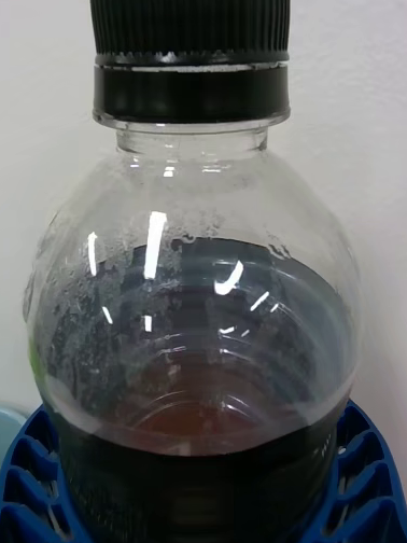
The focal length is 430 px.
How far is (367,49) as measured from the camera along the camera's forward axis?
158 millimetres

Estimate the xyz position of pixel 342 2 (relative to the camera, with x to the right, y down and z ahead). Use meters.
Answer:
(0.053, -0.102, 0.155)

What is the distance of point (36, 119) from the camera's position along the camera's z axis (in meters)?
0.206

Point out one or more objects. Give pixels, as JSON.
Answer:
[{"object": "black cap", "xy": [188, 1]}]

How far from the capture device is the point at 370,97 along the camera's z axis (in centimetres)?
16.4

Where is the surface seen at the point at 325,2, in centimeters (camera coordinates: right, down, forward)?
(4.7, -10.3, 15.6)

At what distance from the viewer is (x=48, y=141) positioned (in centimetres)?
20.9

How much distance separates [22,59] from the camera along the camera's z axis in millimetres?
195

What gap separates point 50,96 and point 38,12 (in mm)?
36

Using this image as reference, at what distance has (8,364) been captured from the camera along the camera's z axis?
30.3 cm

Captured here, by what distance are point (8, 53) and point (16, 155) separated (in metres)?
0.050

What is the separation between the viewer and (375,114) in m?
0.165

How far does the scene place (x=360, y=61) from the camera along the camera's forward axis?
160 millimetres
